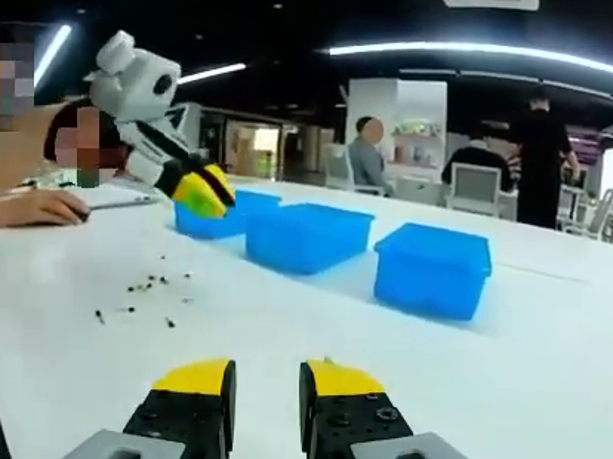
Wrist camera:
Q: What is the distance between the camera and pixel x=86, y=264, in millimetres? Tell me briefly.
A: The distance between the lens and pixel x=86, y=264 is 297 mm.
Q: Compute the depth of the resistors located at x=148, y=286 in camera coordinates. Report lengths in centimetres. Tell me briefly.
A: The estimated depth of the resistors located at x=148, y=286 from the camera is 27.4 cm.
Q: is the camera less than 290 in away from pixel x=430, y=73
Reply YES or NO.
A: YES
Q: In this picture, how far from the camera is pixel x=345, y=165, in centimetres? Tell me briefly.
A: Pixel x=345, y=165 lies at roughly 271.6 cm from the camera.
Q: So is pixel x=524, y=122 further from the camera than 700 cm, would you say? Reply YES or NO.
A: NO
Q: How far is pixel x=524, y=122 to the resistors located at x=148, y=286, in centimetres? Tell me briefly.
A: The distance separating pixel x=524, y=122 and the resistors located at x=148, y=286 is roughly 531.4 cm.
